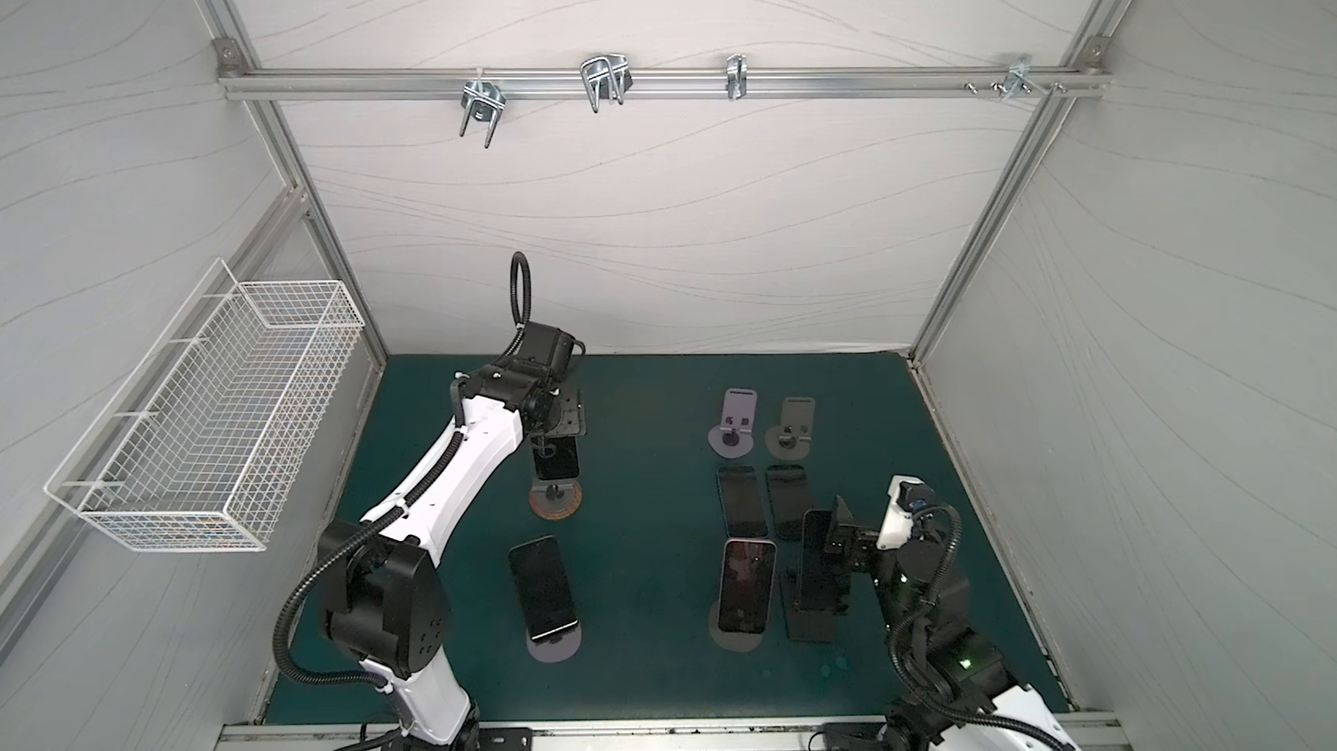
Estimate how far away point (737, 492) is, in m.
1.023
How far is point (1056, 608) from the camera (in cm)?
89.6
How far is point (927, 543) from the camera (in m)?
0.608
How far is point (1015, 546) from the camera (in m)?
0.994
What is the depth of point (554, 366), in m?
0.688
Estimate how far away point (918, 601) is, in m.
0.590
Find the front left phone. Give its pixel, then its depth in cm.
(549, 605), 79.8 cm
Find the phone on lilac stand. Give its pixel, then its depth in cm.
(744, 510), 99.3 cm
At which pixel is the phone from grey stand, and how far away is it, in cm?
(784, 481), 103.7 cm
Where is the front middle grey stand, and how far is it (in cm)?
(741, 642), 85.2 cm
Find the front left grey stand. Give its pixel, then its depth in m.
(558, 649), 0.849 m
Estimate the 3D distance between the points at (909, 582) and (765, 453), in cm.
51.5
